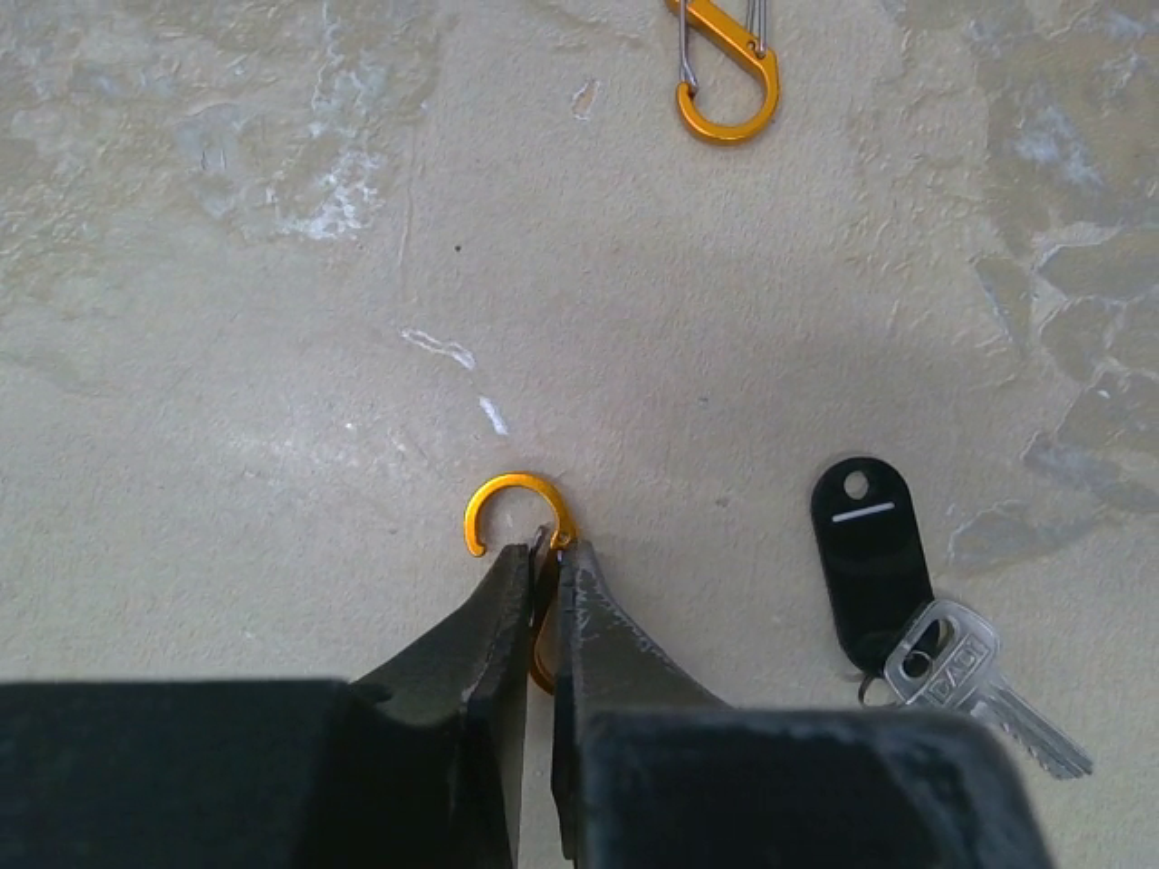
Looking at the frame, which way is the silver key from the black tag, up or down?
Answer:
down
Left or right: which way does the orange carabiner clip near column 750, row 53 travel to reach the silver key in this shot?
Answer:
right
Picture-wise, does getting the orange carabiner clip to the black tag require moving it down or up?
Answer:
down
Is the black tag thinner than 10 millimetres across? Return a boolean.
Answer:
false
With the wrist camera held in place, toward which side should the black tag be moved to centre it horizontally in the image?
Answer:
left
